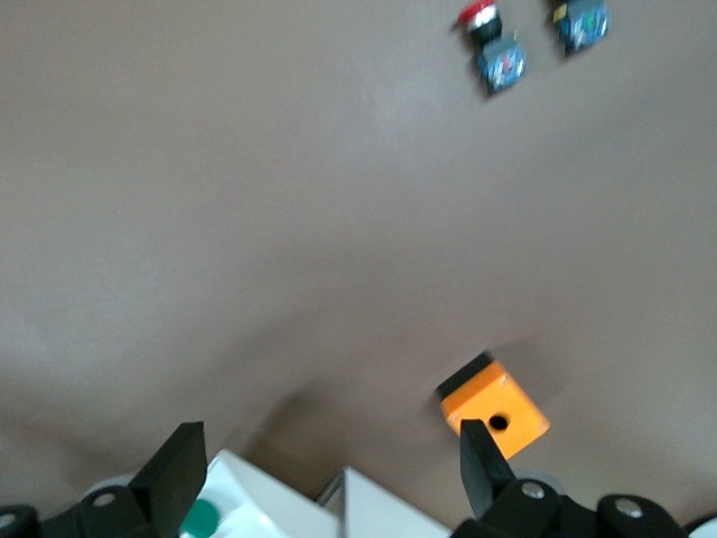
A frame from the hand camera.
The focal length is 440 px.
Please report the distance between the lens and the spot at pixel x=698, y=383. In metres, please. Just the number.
0.489

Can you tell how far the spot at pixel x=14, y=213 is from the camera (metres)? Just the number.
0.441

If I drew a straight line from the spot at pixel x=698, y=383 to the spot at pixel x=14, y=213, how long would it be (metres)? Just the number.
0.765

